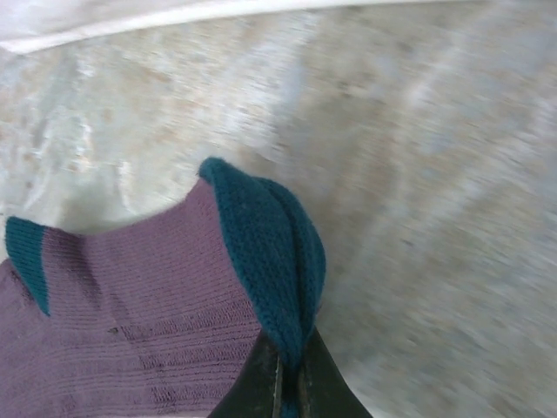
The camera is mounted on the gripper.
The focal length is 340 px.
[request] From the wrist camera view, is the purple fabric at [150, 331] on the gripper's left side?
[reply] yes
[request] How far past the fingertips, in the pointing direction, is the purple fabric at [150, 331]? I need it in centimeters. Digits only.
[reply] 3.4
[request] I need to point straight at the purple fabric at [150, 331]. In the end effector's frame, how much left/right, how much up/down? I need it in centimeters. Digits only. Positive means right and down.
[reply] -5.8, 3.5
